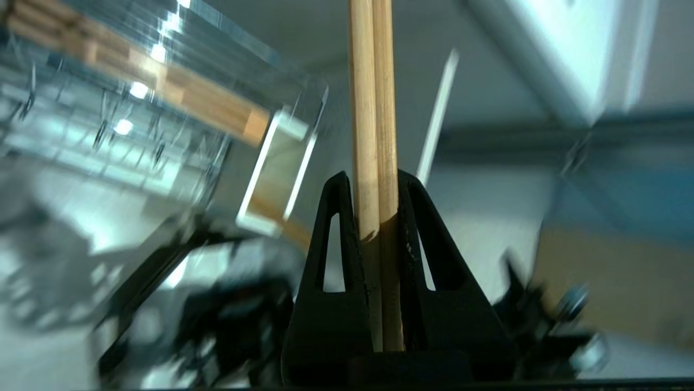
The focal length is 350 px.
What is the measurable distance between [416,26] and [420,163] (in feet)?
0.906

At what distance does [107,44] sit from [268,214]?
0.938 ft

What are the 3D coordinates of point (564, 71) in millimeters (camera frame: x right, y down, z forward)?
(336, -198, 533)

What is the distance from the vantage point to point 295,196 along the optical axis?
21.73 inches

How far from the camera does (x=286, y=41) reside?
0.638 meters

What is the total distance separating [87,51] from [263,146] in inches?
8.92

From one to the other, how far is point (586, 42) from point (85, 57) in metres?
0.690

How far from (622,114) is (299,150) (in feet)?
1.787

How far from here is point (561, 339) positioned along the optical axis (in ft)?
1.669

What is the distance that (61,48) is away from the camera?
38.5 centimetres

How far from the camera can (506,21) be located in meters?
0.469

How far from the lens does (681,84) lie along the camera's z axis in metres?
0.518

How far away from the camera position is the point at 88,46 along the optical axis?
15.55 inches

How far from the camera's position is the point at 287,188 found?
1.808 feet

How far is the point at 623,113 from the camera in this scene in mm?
577

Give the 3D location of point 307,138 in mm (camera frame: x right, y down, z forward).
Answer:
(-61, -99, 564)

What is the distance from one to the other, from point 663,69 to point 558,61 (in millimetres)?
168

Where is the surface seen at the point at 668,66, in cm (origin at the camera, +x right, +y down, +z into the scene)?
(48.8, -20.2, 52.4)
